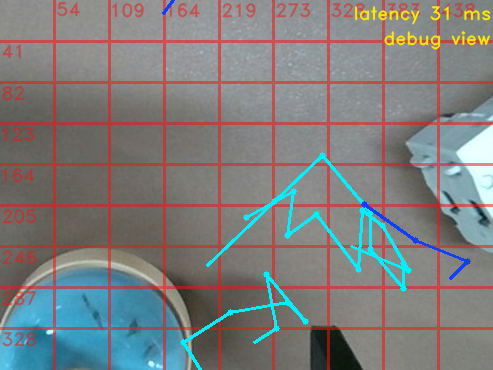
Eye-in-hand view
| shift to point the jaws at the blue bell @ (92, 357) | 15mm to the left, 2mm down. |
